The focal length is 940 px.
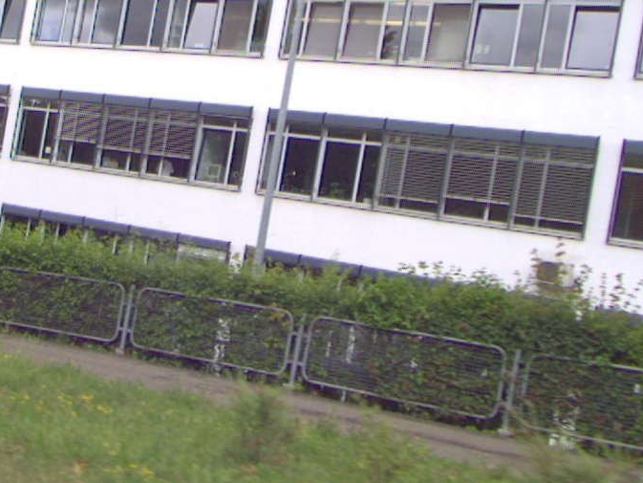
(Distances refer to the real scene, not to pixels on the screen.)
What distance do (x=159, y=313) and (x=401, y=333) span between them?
11.0 ft

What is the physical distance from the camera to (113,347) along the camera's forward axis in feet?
41.4

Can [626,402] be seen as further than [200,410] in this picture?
Yes

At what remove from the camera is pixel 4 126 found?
29726mm

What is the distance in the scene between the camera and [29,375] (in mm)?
7954

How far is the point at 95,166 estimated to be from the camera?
28.3 meters

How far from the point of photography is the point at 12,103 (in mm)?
29800

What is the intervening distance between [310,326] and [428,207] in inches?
702

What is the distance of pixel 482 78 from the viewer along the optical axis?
2423 cm

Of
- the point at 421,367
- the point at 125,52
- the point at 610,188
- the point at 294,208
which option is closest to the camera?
the point at 421,367

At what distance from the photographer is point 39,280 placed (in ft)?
42.9

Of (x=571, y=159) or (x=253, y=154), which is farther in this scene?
(x=253, y=154)

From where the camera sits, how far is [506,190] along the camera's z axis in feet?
96.6

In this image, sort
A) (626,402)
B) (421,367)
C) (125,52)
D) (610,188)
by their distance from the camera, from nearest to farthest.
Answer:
1. (626,402)
2. (421,367)
3. (610,188)
4. (125,52)

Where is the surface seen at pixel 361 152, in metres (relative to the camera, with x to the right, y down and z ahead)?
(0.97, -2.25, 25.25)

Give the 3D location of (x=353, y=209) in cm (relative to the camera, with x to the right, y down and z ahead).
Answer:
(77, -80, 2515)

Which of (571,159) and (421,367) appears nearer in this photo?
(421,367)

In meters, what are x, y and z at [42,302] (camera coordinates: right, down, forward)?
(-4.00, 0.84, 13.07)

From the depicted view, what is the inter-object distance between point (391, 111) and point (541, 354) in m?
14.7

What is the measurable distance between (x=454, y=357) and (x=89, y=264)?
5157 mm

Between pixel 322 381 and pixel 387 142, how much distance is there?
46.6 feet

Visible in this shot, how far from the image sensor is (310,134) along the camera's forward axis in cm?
2780

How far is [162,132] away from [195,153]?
636 cm
